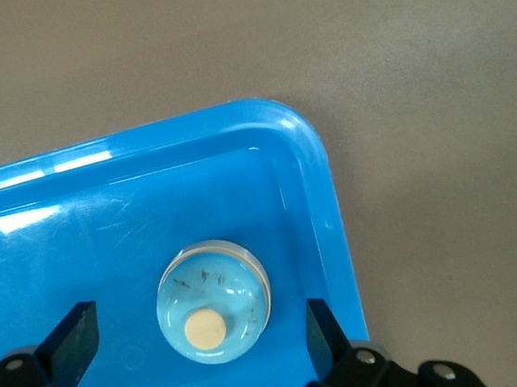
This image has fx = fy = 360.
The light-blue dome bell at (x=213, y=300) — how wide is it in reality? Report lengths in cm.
About 6.1cm.
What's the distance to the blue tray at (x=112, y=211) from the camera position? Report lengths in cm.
About 21.3cm.
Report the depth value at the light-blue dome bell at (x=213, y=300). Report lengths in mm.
Somewhere near 172mm.
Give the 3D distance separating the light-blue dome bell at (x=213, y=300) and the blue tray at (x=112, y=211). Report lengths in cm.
Straight line: 8.3cm.
